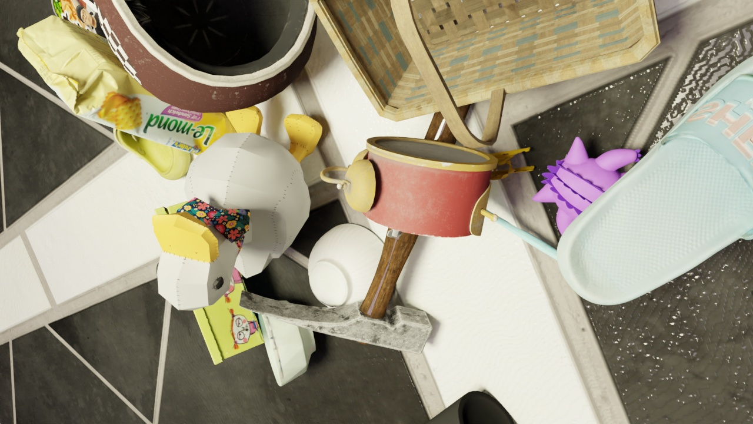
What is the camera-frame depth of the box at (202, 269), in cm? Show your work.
Edge pixels: (198, 200), (215, 364)
Real span parallel to the image plane ≈ 23.2 cm
Span in the image = √((215 - 198)² + (364 - 200)²) = 165 px
Focal length ≈ 540 px
Distance = focal length × real span / span in the image = 540 × 23.2 / 165 = 75.9 cm
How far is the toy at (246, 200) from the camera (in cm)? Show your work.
Edge pixels: (306, 115), (172, 306)
Real span parallel to the image plane ≈ 26.0 cm
Span in the image = √((306 - 172)² + (306 - 115)²) = 233 px
Distance = focal length × real span / span in the image = 540 × 26.0 / 233 = 60.3 cm
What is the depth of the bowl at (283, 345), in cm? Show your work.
Edge pixels: (259, 313), (281, 386)
Real span parallel to the image plane ≈ 10.5 cm
Span in the image = √((281 - 259)² + (386 - 313)²) = 76 px
Distance = focal length × real span / span in the image = 540 × 10.5 / 76 = 74.6 cm
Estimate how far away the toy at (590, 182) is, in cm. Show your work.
Edge pixels: (557, 229), (639, 150)
Real span parallel to the image plane ≈ 10.2 cm
Span in the image = √((639 - 557)² + (229 - 150)²) = 114 px
Distance = focal length × real span / span in the image = 540 × 10.2 / 114 = 48.3 cm
